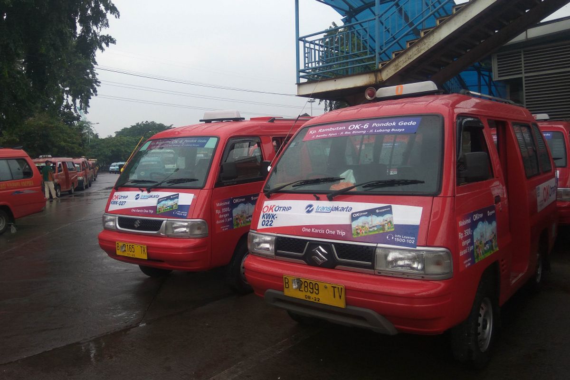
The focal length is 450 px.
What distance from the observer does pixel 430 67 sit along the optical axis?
404 inches

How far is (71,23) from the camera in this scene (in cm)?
1596

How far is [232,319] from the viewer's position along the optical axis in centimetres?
467

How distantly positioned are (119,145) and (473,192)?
73745 millimetres

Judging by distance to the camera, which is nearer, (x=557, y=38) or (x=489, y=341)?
(x=489, y=341)

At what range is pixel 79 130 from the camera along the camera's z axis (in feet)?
138

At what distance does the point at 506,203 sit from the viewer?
3.93 metres

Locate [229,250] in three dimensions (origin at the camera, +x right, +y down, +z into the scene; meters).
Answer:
(-0.65, 0.71, 5.27)

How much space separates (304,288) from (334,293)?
258 millimetres

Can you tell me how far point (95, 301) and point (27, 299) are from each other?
913 millimetres

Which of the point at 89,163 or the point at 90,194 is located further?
the point at 89,163

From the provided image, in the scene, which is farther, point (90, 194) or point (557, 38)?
point (90, 194)

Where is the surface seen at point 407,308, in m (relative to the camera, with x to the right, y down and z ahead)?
(0.78, 0.75, 2.85)

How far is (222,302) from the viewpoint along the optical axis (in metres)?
5.21

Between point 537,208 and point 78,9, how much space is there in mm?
16241

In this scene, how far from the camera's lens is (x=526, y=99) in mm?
12273

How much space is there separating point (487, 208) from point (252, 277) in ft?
6.33

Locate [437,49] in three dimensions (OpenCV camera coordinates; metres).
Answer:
(3.25, -3.00, 9.59)

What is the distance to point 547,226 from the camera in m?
5.08

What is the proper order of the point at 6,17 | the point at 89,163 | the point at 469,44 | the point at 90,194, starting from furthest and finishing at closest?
the point at 89,163
the point at 90,194
the point at 6,17
the point at 469,44

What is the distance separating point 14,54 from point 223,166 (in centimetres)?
1237

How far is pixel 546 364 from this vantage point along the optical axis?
3488 mm

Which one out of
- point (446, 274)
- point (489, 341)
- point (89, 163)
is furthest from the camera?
point (89, 163)
